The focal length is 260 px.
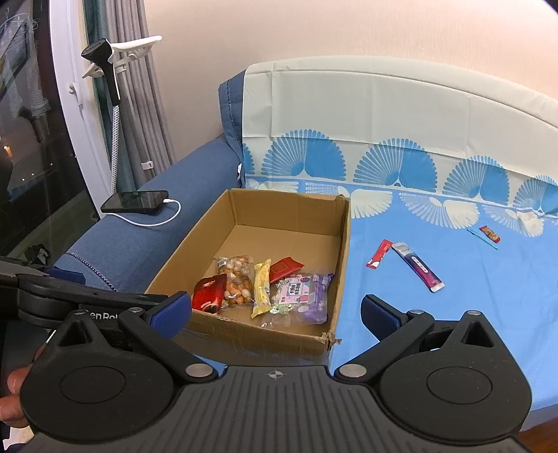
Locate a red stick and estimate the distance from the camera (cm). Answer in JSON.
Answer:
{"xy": [380, 253], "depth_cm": 55.9}

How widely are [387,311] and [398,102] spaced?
736 millimetres

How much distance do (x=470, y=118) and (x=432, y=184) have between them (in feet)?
0.830

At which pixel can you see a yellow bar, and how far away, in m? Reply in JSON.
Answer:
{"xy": [261, 288], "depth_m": 0.428}

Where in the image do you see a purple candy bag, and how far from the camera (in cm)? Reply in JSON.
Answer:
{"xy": [307, 296], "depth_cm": 41.1}

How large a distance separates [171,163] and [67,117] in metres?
0.580

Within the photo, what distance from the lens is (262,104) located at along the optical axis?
740 millimetres

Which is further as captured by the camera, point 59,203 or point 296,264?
point 59,203

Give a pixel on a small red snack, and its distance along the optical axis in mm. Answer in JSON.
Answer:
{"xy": [488, 233], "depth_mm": 545}

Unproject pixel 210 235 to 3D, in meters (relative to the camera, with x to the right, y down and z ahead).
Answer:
(-0.139, 0.003, 0.538)

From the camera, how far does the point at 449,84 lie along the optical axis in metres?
0.550

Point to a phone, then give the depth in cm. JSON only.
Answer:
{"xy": [135, 201], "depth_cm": 50.8}

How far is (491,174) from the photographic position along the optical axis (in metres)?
0.609

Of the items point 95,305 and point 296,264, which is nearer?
point 95,305

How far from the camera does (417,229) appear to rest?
60.5cm

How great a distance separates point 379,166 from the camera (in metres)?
0.732

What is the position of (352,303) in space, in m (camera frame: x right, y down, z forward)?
(0.143, 0.132, 0.465)

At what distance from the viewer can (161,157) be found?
1.081 meters

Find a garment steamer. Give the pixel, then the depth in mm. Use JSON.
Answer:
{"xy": [104, 63], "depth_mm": 574}

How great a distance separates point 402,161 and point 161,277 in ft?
2.323

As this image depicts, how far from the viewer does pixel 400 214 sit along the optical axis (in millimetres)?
664

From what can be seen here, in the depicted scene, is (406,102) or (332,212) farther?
(406,102)

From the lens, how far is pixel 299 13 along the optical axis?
26.19 inches
